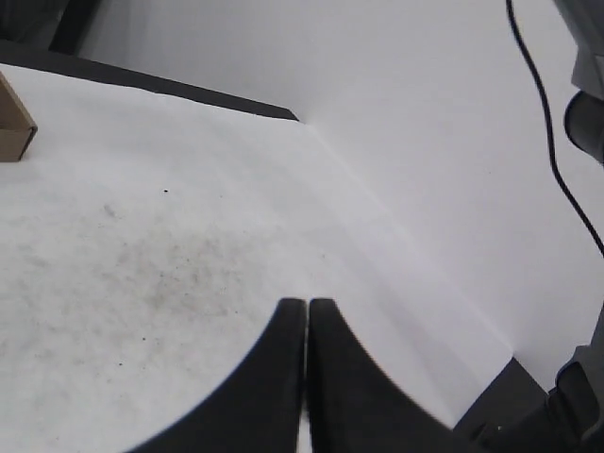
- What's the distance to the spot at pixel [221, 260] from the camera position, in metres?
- 0.50 metres
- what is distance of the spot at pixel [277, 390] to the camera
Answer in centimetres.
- 7 centimetres
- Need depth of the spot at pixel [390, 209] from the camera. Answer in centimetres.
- 85 centimetres
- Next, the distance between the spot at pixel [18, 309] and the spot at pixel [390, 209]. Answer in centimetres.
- 64 centimetres
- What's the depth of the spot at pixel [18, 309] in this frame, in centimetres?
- 33 centimetres
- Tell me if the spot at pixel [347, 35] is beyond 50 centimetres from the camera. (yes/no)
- yes
